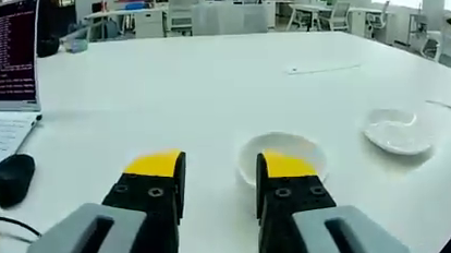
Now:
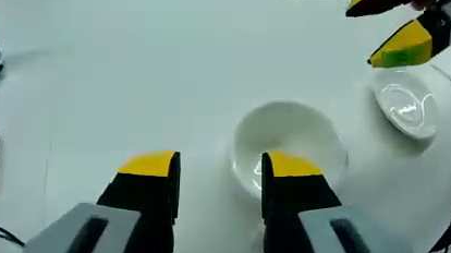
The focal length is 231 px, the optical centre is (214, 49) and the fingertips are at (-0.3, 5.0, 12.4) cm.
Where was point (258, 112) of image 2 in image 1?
[259, 140]
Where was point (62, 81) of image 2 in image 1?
[101, 134]
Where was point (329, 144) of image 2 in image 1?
[324, 166]
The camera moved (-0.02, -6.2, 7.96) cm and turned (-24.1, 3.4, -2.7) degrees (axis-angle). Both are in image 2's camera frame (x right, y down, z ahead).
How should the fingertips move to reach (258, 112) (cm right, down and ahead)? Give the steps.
In image 1: (259, 140)
Lens distortion: small
Corrected for the turn = (259, 140) rotated by (24.1, -3.4, 2.7) degrees = (240, 40)
Disparity in y = 40 - 112 = -72 px
Pixels from centre = 40 - 49 = -9 px
Depth = (focal length * move down - pixels from centre * move ahead) / disparity = (231 * (-6.2) - (-9) * 7.96) / (-72) = (-1432.2 - (-71.64)) / (-72) = -1360.56 / (-72) = 18.9 cm
Right of the camera ≈ 3.7 cm
Down from the camera ≈ 5.4 cm
Offset = (right, down, depth) - fingertips = (3.7, 5.4, 18.9) - (-0.3, 5.0, 12.4) = (4.0, 0.4, 6.5) cm
Would the fingertips close on that exact spot? no
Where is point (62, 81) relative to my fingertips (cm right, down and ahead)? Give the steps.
In image 1: (101, 134)
Lens distortion: too large to triangulate
Estimated depth ≈ 27.7 cm
Right of the camera ≈ -21.9 cm
Down from the camera ≈ 4.5 cm
Offset = (right, down, depth) - fingertips = (-21.9, 4.5, 27.7) - (-0.3, 5.0, 12.4) = (-21.6, -0.5, 15.3) cm
Would the fingertips close on that exact spot? no
